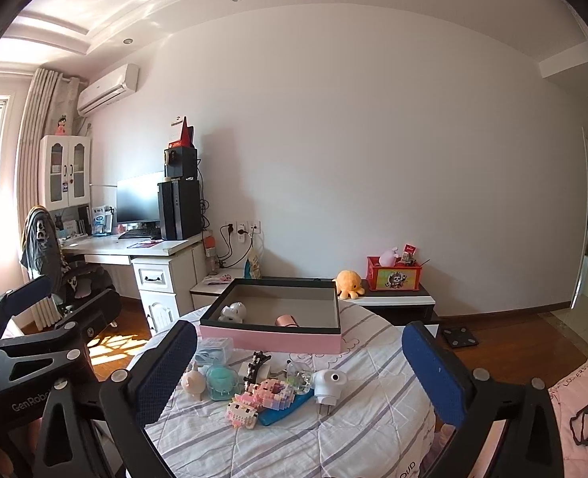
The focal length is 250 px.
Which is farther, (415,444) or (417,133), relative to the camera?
(417,133)

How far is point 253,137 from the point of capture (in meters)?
1.562

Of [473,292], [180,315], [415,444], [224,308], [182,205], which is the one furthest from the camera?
[473,292]

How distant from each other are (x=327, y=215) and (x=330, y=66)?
1.081 m

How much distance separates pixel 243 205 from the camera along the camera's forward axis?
1.650m

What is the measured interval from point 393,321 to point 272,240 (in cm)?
93.7

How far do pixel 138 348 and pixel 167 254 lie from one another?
0.829m

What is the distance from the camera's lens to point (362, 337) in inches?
18.60

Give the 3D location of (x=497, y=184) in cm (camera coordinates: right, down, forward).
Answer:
(154.8, -44.5, 137.2)

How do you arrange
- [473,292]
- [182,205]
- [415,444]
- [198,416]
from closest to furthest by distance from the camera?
1. [415,444]
2. [198,416]
3. [182,205]
4. [473,292]

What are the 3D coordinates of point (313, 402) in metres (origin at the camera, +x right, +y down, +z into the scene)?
(0.028, 0.242, 0.307)

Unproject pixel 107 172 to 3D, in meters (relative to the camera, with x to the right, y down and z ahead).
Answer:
(-1.748, -0.658, 1.760)

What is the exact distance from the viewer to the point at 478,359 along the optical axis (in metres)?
1.143

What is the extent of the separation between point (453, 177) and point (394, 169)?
0.460 m

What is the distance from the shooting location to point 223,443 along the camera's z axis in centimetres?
22.3

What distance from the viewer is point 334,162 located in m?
1.531

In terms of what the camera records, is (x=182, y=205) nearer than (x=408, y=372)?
No

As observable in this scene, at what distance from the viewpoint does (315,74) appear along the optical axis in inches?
56.36

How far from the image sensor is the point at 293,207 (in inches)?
63.57

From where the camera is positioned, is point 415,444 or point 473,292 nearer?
point 415,444

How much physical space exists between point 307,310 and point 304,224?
1063 millimetres

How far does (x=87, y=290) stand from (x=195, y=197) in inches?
44.06

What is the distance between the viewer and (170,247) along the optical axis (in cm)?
122.5
